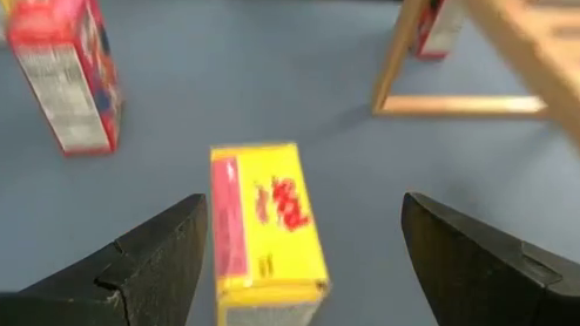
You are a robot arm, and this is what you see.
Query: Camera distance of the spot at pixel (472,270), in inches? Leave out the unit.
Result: 3.1
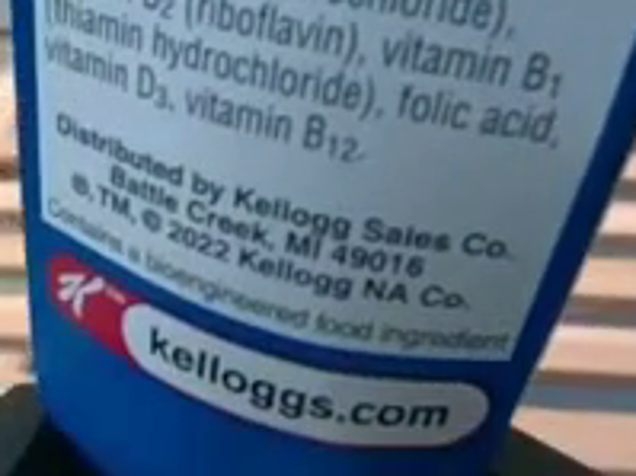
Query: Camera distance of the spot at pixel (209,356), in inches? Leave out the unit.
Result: 2.9
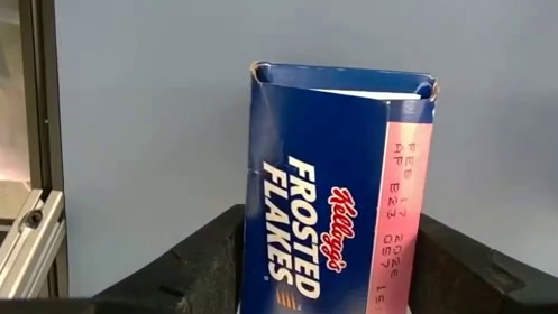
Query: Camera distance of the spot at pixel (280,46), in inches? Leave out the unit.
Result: 7.8
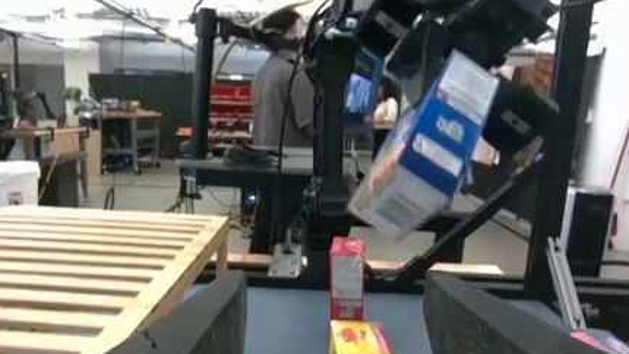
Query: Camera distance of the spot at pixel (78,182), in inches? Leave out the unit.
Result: 184.1
